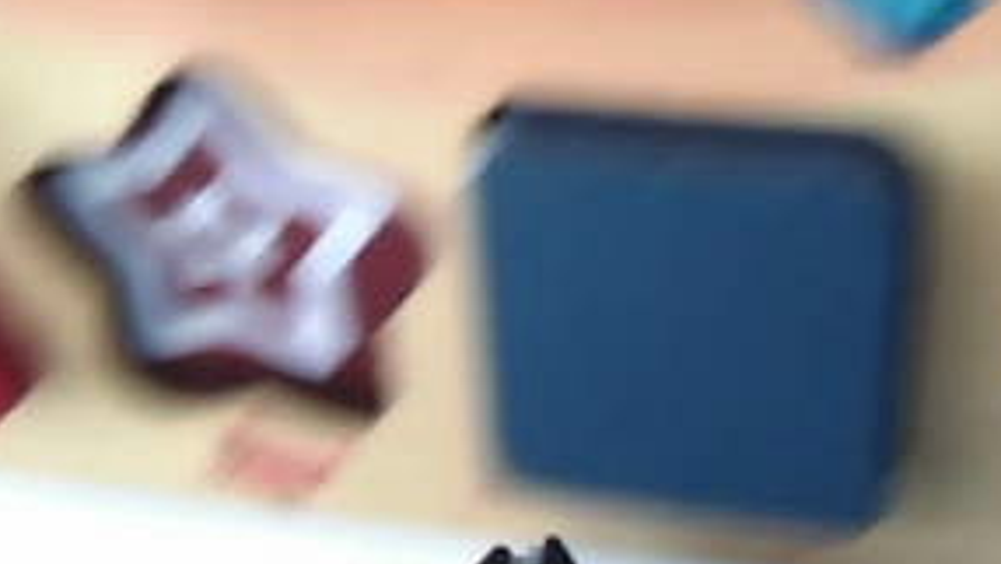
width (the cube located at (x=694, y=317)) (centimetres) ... 3
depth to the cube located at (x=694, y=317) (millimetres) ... 126
